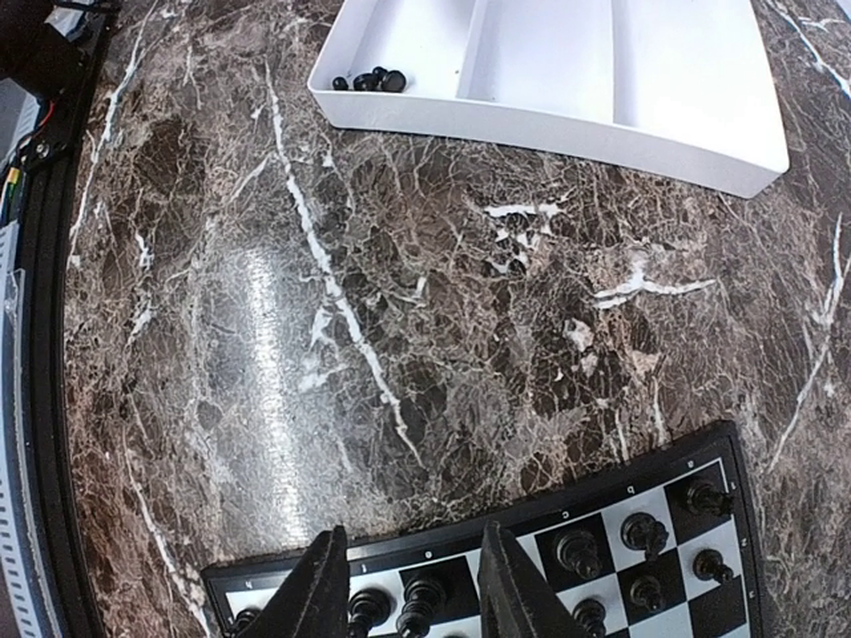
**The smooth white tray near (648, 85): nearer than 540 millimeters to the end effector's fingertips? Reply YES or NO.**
YES

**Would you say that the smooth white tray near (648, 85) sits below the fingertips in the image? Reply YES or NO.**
NO.

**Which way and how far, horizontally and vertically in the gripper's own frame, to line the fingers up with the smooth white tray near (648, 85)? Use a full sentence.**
Move the gripper 143 millimeters to the right and 118 millimeters up.

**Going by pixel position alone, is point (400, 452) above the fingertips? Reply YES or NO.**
YES.

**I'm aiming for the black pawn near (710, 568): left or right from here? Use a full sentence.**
In the photo, the black pawn near (710, 568) is found to the right of the gripper.

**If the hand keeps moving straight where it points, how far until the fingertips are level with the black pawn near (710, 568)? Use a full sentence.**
Ignoring sideways offset, the black pawn near (710, 568) is ahead of the fingertips along the tool axis by 30 millimeters.

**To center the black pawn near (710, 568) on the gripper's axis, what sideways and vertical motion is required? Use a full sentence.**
The gripper should go 134 millimeters to the right and 80 millimeters down.

